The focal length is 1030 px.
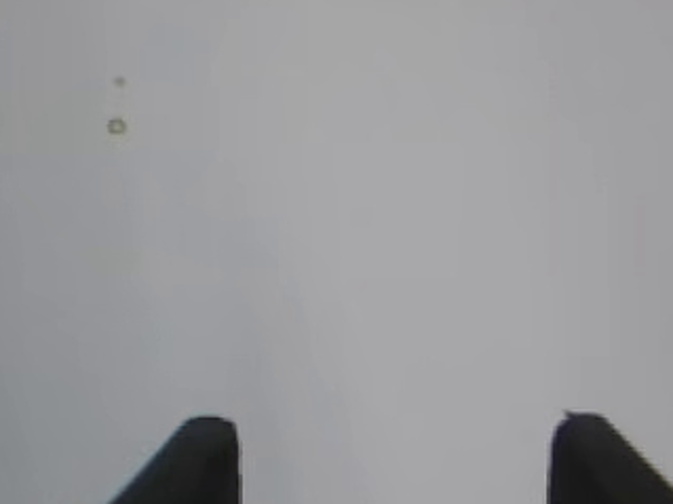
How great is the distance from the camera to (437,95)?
0.373m

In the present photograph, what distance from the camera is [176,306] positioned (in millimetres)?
352

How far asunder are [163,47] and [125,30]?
0.015 metres

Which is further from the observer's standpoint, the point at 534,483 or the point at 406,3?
the point at 406,3

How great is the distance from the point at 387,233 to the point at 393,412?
2.43 inches

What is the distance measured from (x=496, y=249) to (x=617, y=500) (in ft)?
0.873

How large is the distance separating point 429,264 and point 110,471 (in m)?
0.124

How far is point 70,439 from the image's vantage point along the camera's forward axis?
341 millimetres

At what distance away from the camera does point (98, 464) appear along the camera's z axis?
0.339 m

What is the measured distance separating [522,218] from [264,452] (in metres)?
0.119

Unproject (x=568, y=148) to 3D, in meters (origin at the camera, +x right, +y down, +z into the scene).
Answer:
(0.083, -0.037, 0.368)

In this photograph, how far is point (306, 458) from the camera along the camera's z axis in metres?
0.340

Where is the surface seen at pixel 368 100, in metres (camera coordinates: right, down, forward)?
(0.011, -0.055, 0.372)

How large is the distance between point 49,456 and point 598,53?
23.7cm

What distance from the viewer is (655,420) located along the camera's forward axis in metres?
0.344

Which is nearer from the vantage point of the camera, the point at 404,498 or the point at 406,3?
the point at 404,498

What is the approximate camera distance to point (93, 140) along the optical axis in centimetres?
36.7

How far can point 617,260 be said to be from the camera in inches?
14.09

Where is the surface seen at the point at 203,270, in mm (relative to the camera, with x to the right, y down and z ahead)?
(-45, 6, 356)

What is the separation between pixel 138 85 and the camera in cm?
37.3
